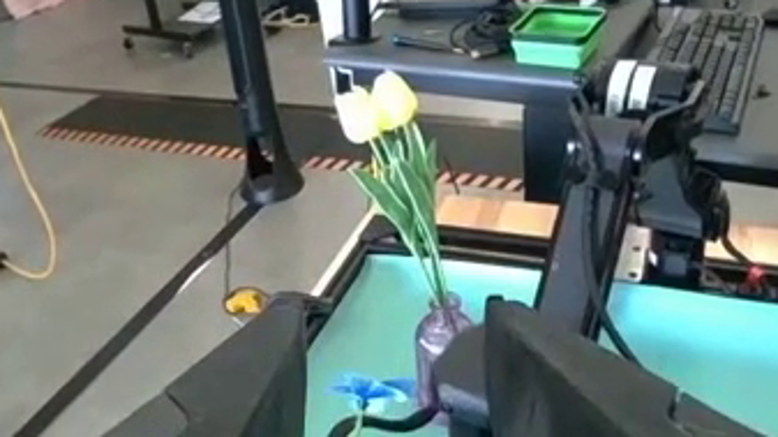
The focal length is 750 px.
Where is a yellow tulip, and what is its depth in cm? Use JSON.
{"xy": [398, 102], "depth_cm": 62.8}
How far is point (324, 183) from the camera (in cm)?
300.2
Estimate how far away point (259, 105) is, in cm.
280.0
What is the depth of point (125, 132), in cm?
366.5
